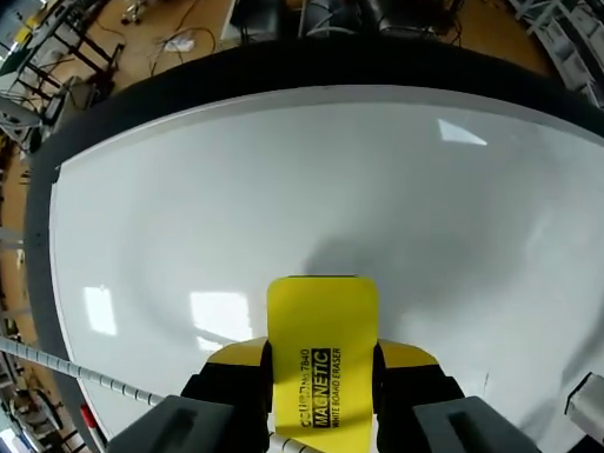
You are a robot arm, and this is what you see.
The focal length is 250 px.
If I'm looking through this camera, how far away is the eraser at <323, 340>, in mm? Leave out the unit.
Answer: 92
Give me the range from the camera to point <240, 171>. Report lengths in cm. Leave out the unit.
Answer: 16.3
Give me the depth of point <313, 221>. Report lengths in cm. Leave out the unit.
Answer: 15.6
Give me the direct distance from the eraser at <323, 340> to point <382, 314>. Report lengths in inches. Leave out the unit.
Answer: 2.8
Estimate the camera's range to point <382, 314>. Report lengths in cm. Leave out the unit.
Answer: 14.8
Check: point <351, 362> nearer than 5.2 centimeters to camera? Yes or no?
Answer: No.
